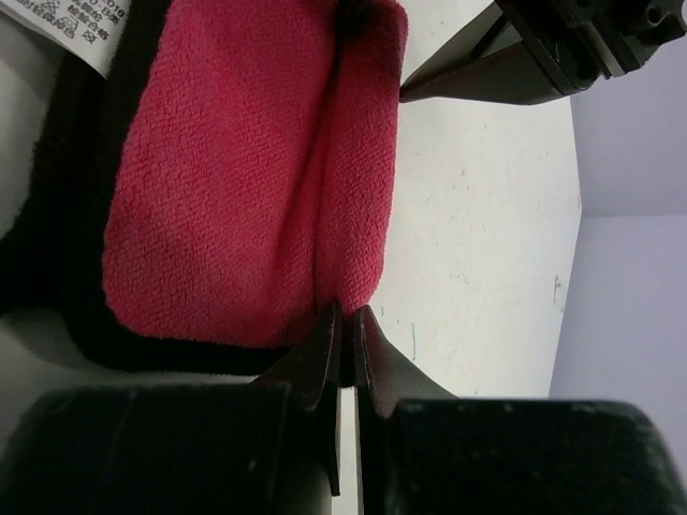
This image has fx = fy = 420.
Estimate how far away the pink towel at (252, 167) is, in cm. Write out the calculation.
Real size ~ 8.6 cm
Edges: (123, 156), (392, 180)
Size in the image = sqrt((392 - 123)**2 + (180 - 156)**2) = 270 px
Distance = focal length * real size / size in the image = 420 * 8.6 / 270 = 13.4 cm
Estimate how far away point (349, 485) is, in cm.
21.3
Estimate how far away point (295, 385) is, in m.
0.080
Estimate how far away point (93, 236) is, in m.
0.100
